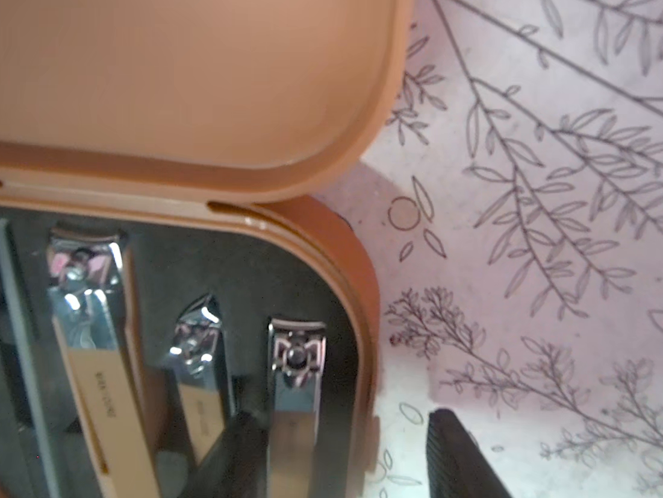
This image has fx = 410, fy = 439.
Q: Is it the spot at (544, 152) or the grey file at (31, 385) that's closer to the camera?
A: the spot at (544, 152)
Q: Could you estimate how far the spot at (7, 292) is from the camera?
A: 9.5 centimetres
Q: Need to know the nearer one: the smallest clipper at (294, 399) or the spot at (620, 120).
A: the spot at (620, 120)
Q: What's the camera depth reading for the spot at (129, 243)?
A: 8.8 centimetres
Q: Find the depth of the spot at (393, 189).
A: 8.9 centimetres
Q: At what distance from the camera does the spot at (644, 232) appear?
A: 8.5 centimetres
